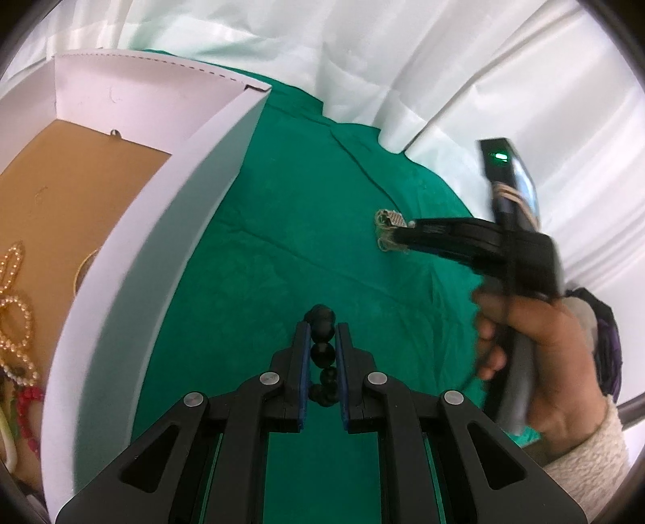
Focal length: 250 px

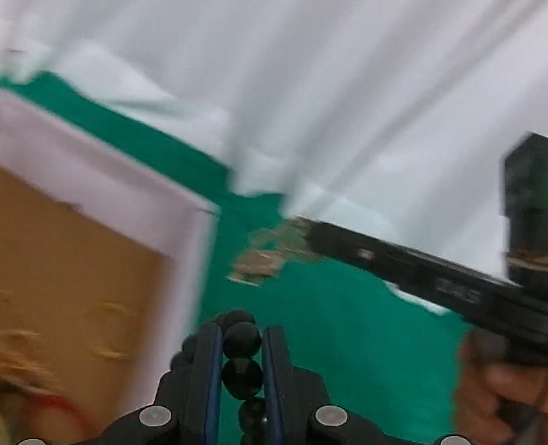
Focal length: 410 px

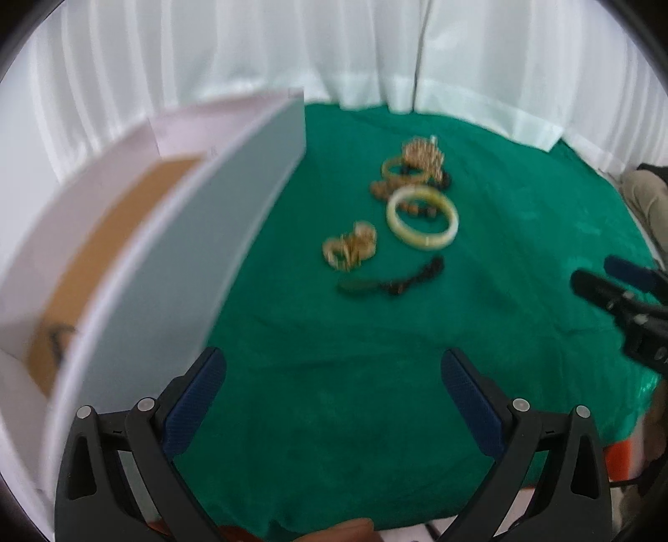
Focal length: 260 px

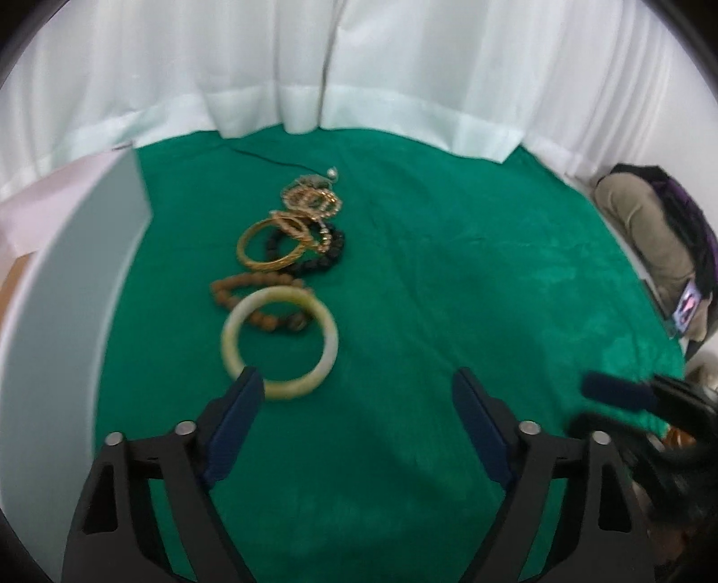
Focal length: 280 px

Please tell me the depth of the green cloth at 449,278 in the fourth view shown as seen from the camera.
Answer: 0.256 m
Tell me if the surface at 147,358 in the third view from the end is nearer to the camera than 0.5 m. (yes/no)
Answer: yes
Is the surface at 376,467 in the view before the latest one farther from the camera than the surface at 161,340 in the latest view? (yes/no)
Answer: no
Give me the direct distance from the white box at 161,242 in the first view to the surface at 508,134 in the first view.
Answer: 0.574 m
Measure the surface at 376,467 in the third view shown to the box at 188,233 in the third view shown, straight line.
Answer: 0.183 m
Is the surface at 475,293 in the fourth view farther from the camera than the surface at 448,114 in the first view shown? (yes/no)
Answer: no
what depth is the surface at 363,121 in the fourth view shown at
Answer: 0.462 m
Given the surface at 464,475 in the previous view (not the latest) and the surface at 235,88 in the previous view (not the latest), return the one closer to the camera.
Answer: the surface at 464,475 in the previous view (not the latest)
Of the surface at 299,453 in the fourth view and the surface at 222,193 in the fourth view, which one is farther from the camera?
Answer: the surface at 222,193 in the fourth view
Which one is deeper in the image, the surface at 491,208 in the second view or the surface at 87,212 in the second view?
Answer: the surface at 491,208 in the second view
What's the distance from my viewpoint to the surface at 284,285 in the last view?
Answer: 0.215 m
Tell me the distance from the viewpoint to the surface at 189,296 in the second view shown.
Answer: 0.387 m
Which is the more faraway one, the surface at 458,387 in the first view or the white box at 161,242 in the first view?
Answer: the surface at 458,387 in the first view
